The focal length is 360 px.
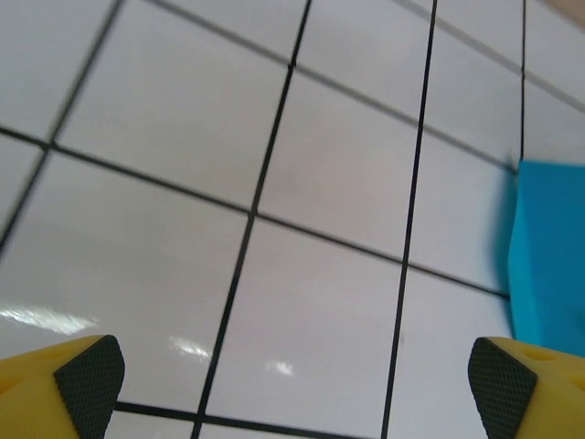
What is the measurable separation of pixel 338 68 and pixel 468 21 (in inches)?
5.85

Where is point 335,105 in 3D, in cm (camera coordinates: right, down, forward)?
(2.9, -7.4, 22.9)

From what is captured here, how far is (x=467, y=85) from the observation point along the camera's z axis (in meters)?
0.281

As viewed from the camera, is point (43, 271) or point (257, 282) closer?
point (43, 271)

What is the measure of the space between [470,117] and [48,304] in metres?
0.292

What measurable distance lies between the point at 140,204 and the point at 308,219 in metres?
0.088

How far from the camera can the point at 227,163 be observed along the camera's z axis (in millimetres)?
194

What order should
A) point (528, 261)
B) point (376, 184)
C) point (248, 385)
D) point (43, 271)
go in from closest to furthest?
point (43, 271) → point (248, 385) → point (376, 184) → point (528, 261)

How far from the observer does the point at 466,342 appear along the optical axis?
227 mm

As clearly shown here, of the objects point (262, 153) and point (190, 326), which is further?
point (262, 153)

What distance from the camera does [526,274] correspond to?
10.00 inches

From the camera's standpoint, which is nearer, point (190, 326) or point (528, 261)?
point (190, 326)

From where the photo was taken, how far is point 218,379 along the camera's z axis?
169 millimetres

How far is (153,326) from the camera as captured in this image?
0.164 meters

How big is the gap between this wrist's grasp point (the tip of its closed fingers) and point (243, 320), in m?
0.090

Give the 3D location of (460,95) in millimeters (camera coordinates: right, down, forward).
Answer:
(130, -97, 275)

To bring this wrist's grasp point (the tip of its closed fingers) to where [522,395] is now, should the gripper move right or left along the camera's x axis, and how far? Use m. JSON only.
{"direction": "right", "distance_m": 0.046}

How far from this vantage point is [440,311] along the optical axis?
0.224 metres

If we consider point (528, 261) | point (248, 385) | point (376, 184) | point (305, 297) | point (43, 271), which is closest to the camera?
point (43, 271)

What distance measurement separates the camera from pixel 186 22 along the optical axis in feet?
0.668

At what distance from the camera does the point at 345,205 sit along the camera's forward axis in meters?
0.216

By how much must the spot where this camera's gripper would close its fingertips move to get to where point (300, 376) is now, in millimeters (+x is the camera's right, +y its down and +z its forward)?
(3, 44, 89)

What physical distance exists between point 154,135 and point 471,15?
0.284 metres

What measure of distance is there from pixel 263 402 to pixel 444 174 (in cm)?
18.7

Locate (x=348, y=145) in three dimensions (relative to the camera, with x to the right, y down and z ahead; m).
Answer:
(0.036, -0.047, 0.226)

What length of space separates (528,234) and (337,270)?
16.1 centimetres

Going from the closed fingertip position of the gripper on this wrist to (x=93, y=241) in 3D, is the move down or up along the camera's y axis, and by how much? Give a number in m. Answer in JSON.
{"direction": "up", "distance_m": 0.025}
